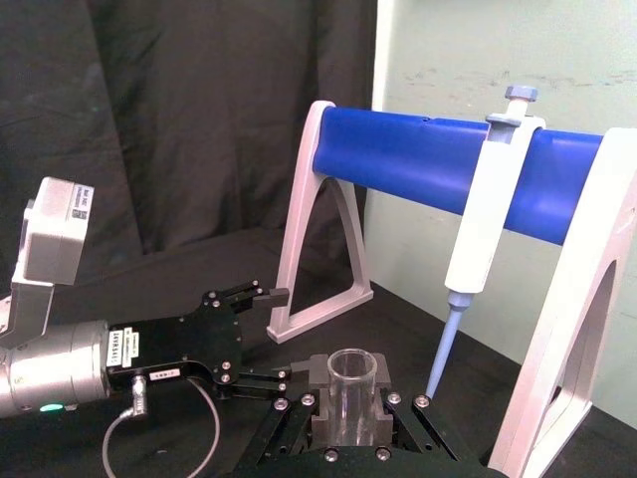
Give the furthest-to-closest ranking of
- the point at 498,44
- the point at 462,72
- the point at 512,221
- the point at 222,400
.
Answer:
the point at 462,72 > the point at 498,44 > the point at 222,400 > the point at 512,221

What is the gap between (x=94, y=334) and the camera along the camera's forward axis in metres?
0.283

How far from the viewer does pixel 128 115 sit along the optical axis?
2.006 feet

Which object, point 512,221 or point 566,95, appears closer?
point 512,221

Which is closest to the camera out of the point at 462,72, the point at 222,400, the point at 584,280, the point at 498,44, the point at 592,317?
the point at 584,280

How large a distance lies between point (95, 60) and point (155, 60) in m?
0.084

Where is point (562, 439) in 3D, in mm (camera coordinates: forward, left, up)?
(354, -223, -182)

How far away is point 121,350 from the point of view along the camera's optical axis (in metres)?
0.288

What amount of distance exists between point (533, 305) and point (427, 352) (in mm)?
382

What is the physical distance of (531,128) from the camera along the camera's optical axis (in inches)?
9.67

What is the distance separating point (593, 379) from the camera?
34.7 cm

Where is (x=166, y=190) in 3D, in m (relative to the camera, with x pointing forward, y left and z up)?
(0.695, 0.268, 0.088)

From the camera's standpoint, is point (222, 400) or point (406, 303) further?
point (406, 303)

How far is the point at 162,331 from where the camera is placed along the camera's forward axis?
30.9 centimetres

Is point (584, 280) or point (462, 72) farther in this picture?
point (462, 72)

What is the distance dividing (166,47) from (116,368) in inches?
20.24

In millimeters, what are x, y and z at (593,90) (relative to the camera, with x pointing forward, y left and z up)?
(553, -393, 213)

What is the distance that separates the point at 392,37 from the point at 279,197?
402 mm

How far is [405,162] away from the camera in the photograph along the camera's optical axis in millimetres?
339

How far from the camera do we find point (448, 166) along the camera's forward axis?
0.307 meters

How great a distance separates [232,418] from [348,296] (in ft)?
0.818

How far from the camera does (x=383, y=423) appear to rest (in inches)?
5.03

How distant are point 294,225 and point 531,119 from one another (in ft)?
0.870
